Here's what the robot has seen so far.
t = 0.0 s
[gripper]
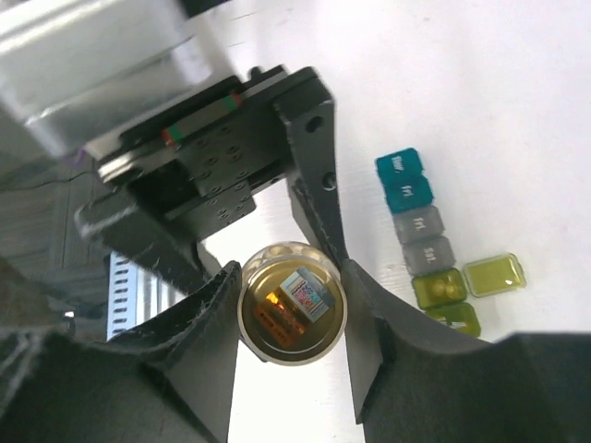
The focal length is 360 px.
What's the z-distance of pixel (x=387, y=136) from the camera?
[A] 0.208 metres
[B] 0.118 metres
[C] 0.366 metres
C
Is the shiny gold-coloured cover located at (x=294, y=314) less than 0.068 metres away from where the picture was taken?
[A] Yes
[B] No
B
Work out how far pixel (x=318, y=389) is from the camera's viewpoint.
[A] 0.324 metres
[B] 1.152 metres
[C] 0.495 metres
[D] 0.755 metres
A
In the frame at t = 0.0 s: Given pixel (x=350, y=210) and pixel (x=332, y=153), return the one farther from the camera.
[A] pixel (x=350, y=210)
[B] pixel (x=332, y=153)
A
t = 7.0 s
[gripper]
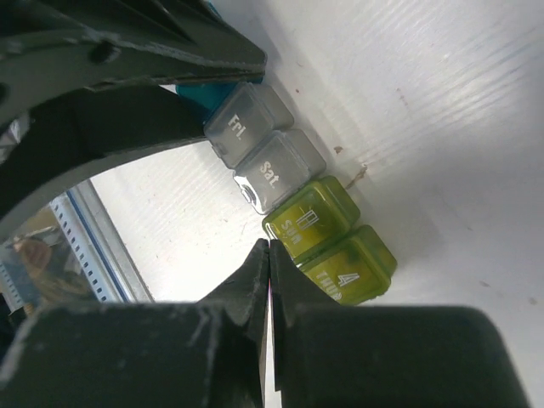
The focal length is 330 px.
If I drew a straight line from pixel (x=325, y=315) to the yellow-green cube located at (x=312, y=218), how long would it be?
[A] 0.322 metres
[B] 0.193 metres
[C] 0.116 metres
C
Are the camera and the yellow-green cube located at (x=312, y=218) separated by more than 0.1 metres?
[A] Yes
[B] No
A
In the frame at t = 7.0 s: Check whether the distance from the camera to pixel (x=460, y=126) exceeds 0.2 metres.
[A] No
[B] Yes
A
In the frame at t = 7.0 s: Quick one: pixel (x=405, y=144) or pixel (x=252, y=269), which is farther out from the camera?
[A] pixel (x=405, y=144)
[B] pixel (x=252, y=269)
A
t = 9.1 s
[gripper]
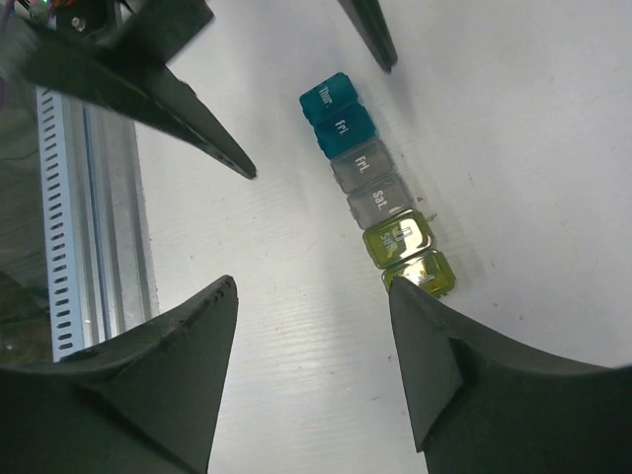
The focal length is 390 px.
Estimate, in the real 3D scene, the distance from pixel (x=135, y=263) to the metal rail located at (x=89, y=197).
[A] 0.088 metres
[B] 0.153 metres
A
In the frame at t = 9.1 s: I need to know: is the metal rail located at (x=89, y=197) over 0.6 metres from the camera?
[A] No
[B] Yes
A
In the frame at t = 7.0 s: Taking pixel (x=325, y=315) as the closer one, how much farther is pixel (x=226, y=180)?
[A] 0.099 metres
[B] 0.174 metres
B
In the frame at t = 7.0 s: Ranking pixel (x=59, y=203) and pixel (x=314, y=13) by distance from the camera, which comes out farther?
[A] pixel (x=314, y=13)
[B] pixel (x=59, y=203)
B
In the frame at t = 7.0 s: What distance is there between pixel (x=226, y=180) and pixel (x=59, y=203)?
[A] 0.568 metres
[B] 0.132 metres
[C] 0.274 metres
C
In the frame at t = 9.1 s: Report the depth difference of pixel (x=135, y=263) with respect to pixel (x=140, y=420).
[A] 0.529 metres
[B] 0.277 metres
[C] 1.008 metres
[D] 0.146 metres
B
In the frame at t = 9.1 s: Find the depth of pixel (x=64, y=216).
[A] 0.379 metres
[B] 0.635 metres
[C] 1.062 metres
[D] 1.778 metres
A
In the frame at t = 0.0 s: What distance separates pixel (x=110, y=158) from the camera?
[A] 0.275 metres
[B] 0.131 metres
B
